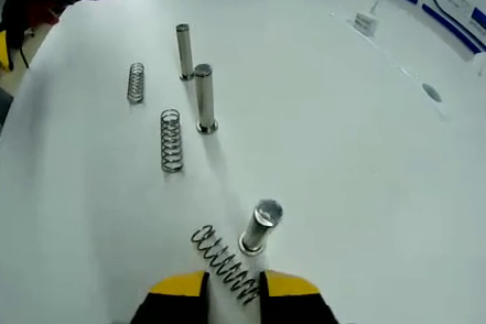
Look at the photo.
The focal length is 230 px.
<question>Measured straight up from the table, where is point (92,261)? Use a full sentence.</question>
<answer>Relative to the table, the height of point (92,261) is 0 centimeters.</answer>
